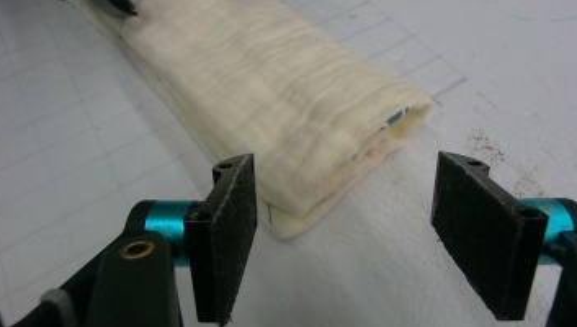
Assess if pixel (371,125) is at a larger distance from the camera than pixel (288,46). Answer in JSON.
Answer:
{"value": false}
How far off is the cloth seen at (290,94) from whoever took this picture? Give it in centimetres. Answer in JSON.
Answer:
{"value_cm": 14.2}
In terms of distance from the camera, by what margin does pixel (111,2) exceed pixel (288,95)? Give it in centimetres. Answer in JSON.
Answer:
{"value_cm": 3.6}
